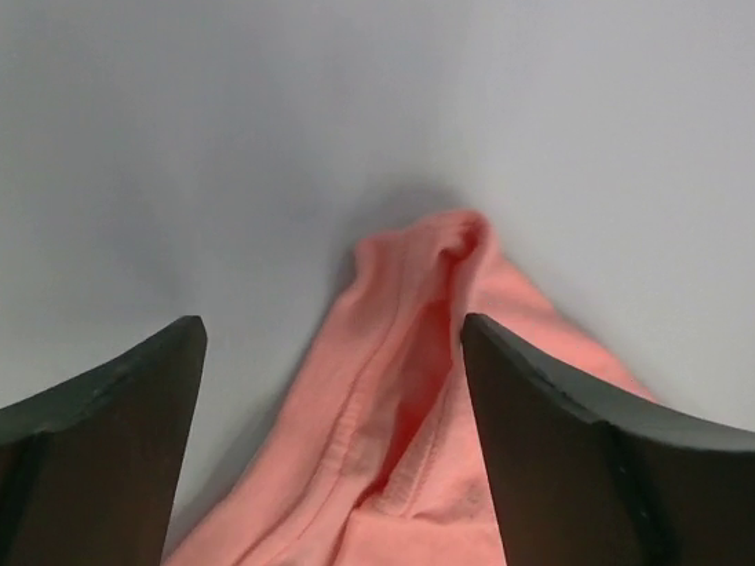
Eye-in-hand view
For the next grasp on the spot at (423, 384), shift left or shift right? Right.
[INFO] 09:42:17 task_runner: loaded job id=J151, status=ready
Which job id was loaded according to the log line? J151
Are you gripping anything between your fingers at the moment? No, nothing is clearly gripped; the fingers are apart, with one in front of part of the cloth.
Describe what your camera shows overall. Two dark gripper fingers reach in from the lower corners of the view. Between and behind them is a piece of folded, wrinkled pinkish cloth on a plain, pale grey surface. The rest of the surface in view looks empty.
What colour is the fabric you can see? Pink or coral
